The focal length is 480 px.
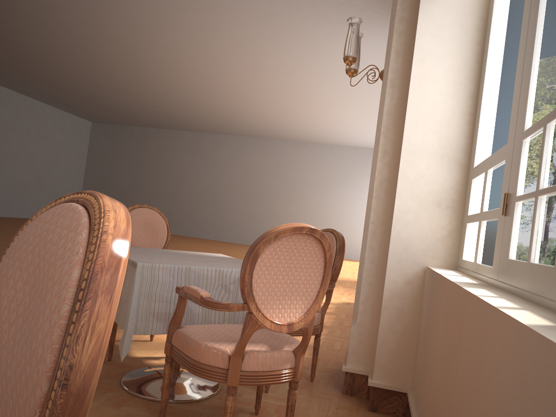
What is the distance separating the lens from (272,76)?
10183 mm

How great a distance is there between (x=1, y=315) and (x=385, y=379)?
2143mm

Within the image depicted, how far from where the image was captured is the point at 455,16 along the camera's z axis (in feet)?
8.32

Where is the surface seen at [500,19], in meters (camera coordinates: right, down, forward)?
(1.02, -0.90, 2.22)

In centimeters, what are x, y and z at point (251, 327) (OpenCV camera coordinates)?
(-9, 41, 172)

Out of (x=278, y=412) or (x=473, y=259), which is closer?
(x=473, y=259)

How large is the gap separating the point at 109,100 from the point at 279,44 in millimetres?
8291

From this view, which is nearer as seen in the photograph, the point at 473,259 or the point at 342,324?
the point at 473,259

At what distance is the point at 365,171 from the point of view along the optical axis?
55.9ft

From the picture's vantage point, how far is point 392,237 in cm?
255

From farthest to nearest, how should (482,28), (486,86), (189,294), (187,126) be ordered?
(187,126) → (482,28) → (486,86) → (189,294)

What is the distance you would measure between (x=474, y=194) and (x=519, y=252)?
88 cm

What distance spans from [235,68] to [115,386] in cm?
852

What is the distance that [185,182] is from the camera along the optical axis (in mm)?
18389

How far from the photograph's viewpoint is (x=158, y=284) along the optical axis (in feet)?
6.82

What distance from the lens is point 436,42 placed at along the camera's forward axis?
2551mm

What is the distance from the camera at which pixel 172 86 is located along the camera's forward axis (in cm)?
1211

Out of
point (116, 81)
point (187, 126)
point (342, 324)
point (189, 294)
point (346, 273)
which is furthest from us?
point (187, 126)

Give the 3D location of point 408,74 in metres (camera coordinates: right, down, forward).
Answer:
(0.74, -0.80, 2.75)

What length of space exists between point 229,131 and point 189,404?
1552 centimetres

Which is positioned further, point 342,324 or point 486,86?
point 342,324

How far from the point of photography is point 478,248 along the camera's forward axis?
6.65 ft

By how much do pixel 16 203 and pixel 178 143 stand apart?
5.97 metres
